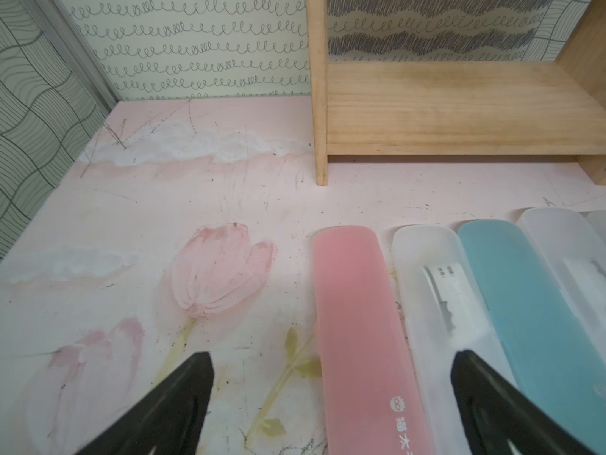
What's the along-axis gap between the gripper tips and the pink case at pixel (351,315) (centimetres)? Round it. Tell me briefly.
12 cm ahead.
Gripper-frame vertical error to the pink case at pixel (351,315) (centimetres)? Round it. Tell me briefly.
Move 10 cm down.
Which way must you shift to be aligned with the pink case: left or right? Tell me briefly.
For the pink case, it's right.
